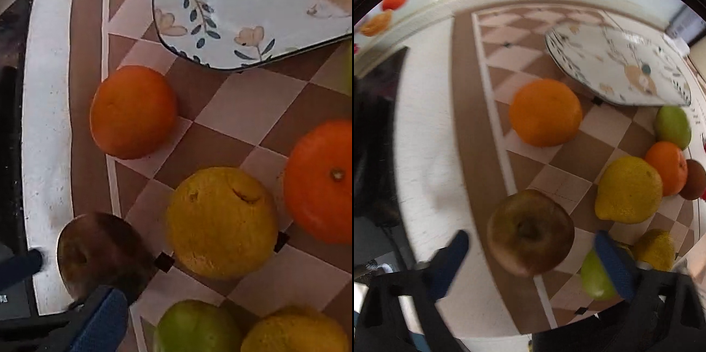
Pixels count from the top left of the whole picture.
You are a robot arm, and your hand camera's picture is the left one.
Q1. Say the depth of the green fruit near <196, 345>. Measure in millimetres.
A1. About 201 millimetres from the camera.

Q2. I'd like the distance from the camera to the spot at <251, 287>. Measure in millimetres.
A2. The spot at <251, 287> sits about 229 millimetres away.

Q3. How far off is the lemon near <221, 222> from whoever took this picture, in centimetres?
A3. The camera is 18.7 centimetres from the lemon near <221, 222>.

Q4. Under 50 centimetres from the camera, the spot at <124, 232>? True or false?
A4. True

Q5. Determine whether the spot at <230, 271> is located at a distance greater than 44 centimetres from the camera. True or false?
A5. False

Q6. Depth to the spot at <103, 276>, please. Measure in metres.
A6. I'd estimate 0.236 metres.

